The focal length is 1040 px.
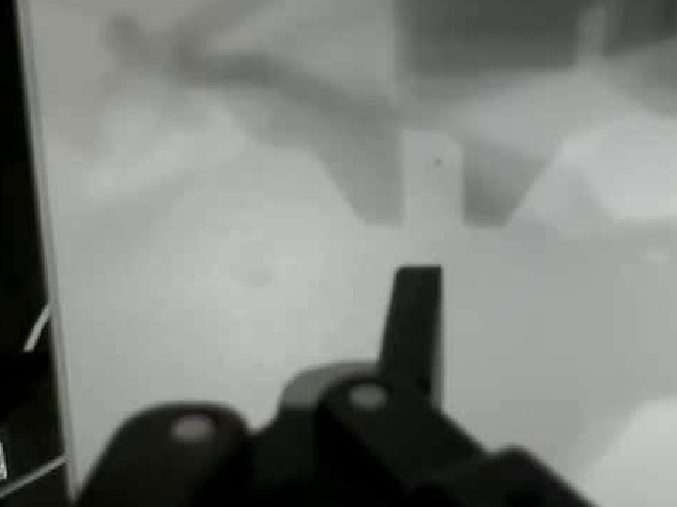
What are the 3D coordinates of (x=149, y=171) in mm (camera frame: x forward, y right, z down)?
(192, -33, -15)

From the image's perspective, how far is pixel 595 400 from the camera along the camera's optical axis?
196mm

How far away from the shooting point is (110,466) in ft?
0.36

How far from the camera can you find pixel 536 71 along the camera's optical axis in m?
0.17

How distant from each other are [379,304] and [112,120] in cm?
5.8

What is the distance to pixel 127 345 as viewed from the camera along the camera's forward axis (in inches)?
8.16

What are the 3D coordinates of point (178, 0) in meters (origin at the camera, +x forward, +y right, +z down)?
(0.179, -0.027, -0.043)

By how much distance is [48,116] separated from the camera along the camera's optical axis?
7.53 inches

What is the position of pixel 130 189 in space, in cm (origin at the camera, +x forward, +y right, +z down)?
(19.4, -3.7, -1.2)

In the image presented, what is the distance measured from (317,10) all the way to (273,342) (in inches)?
2.53

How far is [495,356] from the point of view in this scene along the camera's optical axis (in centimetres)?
19.6

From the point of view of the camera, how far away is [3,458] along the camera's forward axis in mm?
1117

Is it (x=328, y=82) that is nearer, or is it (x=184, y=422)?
(x=184, y=422)

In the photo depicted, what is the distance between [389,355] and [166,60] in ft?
0.25

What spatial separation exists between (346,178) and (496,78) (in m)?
0.03

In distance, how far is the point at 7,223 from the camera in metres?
1.03

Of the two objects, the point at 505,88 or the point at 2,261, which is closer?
the point at 505,88

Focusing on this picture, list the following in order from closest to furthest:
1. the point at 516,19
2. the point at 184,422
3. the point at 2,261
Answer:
1. the point at 184,422
2. the point at 516,19
3. the point at 2,261

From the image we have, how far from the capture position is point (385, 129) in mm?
182

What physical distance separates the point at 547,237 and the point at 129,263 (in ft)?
0.26

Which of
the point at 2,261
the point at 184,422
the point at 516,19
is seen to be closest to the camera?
the point at 184,422

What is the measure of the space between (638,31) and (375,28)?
0.146 ft

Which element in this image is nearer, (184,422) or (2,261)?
(184,422)
